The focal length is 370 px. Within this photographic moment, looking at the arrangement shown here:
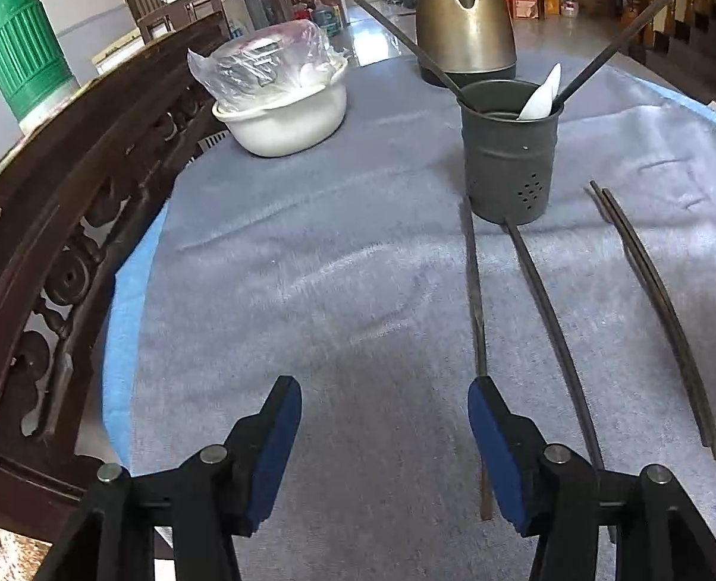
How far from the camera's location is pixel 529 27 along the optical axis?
2405 millimetres

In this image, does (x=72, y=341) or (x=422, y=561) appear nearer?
(x=422, y=561)

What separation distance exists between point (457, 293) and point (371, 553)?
0.176 meters

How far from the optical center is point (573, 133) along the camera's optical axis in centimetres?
33.1

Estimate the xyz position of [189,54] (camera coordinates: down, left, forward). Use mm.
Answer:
(-275, 203, 330)

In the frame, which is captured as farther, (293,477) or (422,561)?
(293,477)

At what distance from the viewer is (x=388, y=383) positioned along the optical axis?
219 millimetres

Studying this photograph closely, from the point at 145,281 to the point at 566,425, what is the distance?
0.385 meters

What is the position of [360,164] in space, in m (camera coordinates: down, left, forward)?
(-0.132, -0.002, 0.368)

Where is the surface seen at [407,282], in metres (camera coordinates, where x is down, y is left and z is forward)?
(-0.006, -0.035, 0.262)

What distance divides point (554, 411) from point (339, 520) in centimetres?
13.7

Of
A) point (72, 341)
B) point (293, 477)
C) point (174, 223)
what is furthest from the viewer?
point (174, 223)

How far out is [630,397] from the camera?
0.170 metres

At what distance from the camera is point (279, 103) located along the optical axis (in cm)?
34.5

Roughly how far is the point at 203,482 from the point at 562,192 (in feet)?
1.084

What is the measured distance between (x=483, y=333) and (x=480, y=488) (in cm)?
9.8

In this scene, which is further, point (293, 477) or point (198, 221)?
point (198, 221)

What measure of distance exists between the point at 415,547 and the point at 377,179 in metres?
0.309

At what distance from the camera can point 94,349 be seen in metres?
0.313

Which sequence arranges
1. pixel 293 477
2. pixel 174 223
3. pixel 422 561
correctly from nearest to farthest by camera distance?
1. pixel 422 561
2. pixel 293 477
3. pixel 174 223

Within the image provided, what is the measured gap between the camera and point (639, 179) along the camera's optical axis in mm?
271

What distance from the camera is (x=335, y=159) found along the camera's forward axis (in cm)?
38.6

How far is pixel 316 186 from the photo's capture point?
1.185ft
